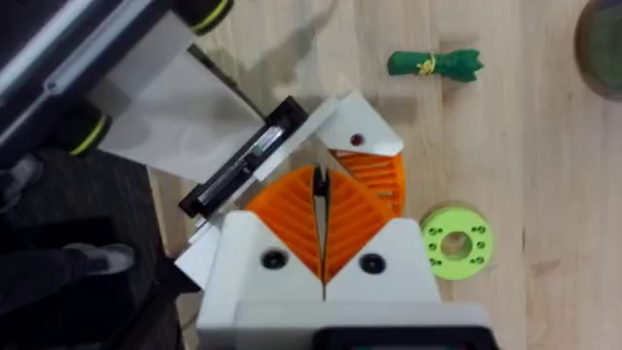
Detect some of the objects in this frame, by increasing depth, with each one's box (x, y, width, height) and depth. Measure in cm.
- green cloth bundle: [388, 50, 96, 33], 37.9 cm
- lime green ring: [422, 207, 72, 73], 41.7 cm

